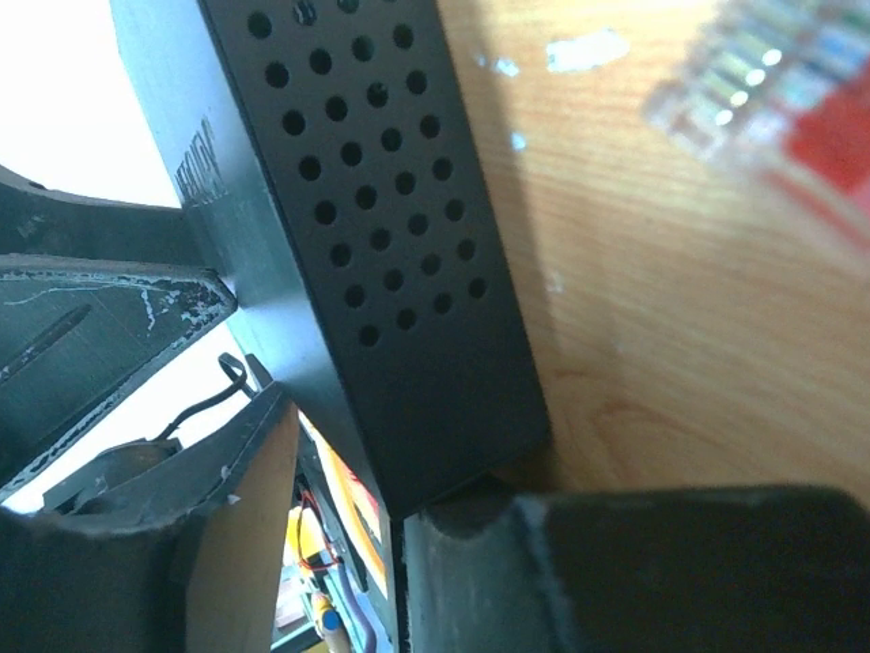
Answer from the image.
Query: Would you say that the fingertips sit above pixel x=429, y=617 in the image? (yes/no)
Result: Yes.
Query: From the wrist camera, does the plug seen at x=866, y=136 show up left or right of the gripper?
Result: Going by the photo, right.
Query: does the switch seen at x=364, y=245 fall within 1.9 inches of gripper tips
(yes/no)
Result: No
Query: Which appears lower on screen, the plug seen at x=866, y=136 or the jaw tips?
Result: In the 2D image, the jaw tips appear lower than the plug seen at x=866, y=136.
